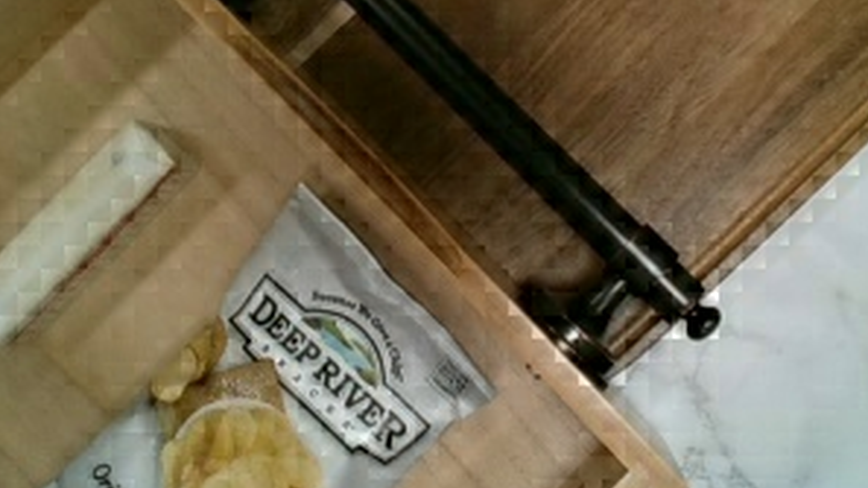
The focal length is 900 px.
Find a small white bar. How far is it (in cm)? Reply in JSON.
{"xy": [62, 232], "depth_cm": 40.2}
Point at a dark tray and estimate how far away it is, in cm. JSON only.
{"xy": [755, 51], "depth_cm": 44.4}
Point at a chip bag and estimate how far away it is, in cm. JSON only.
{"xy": [328, 366], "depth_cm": 39.3}
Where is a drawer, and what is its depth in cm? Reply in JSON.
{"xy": [39, 94], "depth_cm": 44.5}
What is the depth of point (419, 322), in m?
0.408
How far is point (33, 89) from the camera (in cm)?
44.5
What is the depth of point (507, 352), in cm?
42.5
